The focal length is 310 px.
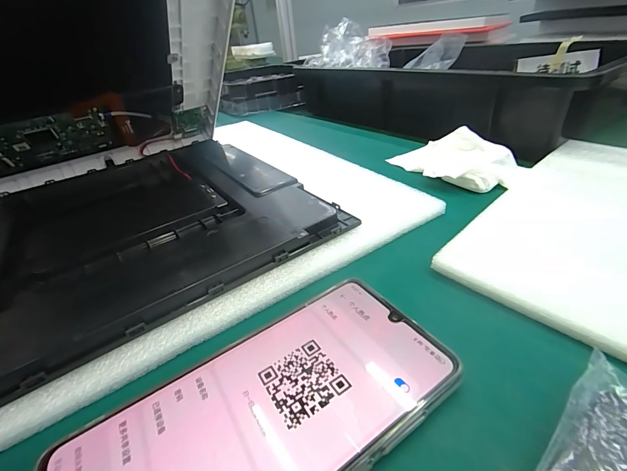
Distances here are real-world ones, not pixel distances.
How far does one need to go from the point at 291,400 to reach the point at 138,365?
0.076 meters

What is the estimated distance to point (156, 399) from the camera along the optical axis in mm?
127

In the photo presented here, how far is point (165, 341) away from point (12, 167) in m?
0.284

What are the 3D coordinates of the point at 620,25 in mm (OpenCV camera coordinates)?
(440, -300, 450)

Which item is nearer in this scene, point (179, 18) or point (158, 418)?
point (158, 418)

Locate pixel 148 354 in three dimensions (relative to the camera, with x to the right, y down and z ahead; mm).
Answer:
(-77, 55, 147)

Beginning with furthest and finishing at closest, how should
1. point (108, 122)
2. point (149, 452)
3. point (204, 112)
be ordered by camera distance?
point (204, 112) > point (108, 122) > point (149, 452)

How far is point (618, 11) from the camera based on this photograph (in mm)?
440

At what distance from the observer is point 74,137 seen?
0.300m

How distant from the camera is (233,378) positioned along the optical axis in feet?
0.429

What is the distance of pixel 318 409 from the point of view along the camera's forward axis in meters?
0.116

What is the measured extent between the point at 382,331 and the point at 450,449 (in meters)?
0.048

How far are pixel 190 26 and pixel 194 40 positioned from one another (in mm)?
14

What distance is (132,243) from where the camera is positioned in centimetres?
21.2

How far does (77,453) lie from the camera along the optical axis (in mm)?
114

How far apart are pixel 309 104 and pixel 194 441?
21.79 inches

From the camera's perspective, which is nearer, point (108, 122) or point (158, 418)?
point (158, 418)

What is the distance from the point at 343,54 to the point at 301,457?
597 mm

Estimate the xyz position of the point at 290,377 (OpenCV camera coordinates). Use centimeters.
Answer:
(-0.9, 5.8, 12.8)

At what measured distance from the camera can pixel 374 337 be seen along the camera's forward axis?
140 mm

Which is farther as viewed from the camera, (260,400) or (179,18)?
(179,18)

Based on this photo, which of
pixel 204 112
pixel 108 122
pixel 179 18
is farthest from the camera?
pixel 204 112

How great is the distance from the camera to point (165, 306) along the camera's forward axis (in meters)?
0.160
